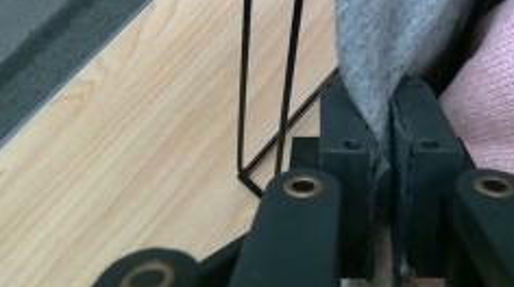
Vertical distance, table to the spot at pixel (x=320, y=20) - 0 mm.
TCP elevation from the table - 160 mm.
